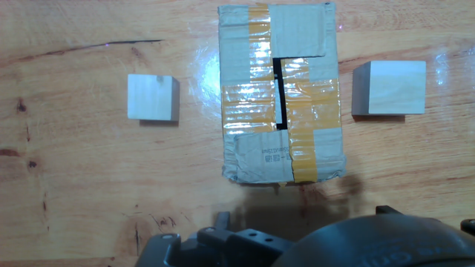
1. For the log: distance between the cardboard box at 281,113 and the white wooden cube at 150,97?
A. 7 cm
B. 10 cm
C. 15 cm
C.
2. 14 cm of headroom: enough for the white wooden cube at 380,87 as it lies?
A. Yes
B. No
A.
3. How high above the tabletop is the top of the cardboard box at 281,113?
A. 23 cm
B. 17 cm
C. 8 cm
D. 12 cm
D.
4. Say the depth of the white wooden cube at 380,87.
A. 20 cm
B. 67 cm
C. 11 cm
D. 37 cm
D.
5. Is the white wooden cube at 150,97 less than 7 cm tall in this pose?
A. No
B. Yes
B.
